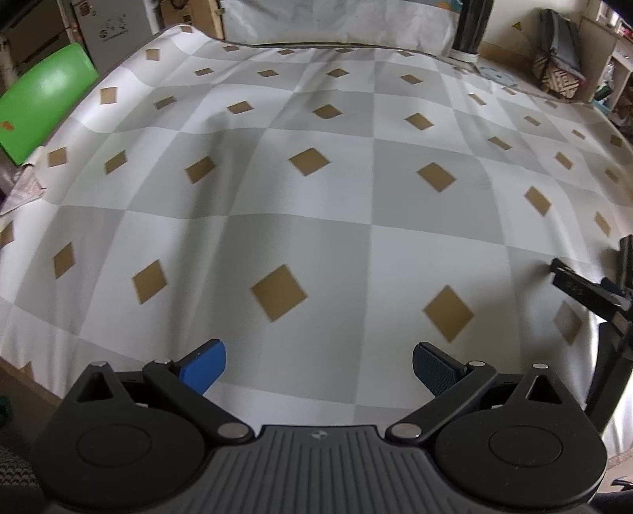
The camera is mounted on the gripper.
Pixel (x=119, y=275) is how far from pixel (x=107, y=303)? In m, please. Reply in plain English. -> Best guess: 0.038 m.
camera-to-pixel (x=449, y=260) minus camera-to-pixel (x=299, y=371)? In m, please. Reply in plain English. -> 0.049 m more distance.
What is the true 3D distance from pixel (x=299, y=371) to pixel (x=433, y=255)? In m, please. Reply in plain English. -> That's roughly 0.181 m.
Pixel (x=222, y=171) — depth? In m, please. Reply in plain English. -> It's 0.380 m away.
